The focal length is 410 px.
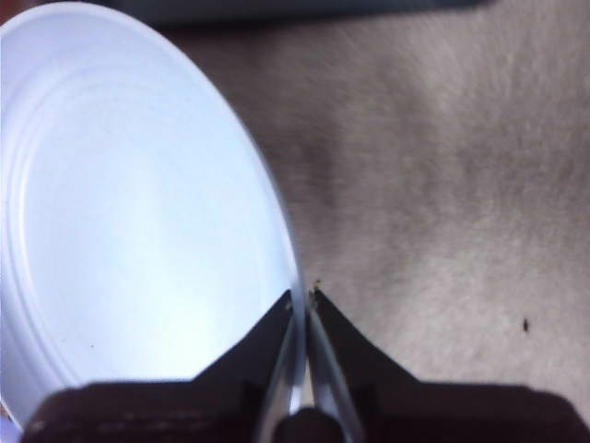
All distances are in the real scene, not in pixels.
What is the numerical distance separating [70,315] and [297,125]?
0.462 ft

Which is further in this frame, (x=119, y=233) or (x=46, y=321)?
(x=46, y=321)

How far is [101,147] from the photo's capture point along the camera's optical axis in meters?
0.172

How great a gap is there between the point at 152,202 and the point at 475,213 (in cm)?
13.2

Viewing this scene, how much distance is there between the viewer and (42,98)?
0.172 m

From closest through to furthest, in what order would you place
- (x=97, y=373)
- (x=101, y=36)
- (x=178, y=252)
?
(x=101, y=36) → (x=178, y=252) → (x=97, y=373)

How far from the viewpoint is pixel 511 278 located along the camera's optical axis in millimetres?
169

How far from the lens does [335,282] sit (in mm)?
201

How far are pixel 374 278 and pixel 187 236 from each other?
0.282 feet

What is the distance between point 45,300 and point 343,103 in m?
0.170

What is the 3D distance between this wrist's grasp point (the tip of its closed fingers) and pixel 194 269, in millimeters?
62

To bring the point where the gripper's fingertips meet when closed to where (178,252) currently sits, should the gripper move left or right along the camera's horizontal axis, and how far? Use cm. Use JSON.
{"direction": "left", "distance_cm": 5.1}

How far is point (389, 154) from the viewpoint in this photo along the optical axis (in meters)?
0.185

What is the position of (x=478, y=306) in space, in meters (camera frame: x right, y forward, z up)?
(0.074, 0.175, -0.036)

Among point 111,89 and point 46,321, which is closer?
point 111,89

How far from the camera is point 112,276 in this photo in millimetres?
186

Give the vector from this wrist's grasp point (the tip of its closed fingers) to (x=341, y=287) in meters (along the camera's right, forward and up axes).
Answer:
(0.018, 0.076, -0.003)

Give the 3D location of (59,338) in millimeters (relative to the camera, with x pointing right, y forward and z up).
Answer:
(-117, 201, -57)

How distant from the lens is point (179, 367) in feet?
0.570

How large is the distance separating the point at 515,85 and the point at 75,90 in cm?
17.3

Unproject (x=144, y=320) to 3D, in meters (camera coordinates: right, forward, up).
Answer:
(-0.069, 0.181, -0.044)

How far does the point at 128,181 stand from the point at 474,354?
162mm

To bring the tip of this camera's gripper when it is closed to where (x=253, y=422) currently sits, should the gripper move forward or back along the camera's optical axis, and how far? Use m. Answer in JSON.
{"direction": "back", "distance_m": 0.055}

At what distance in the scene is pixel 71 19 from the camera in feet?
0.474

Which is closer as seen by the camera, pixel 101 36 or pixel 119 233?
pixel 101 36

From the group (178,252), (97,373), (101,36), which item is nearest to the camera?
(101,36)

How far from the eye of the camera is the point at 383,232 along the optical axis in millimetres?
189
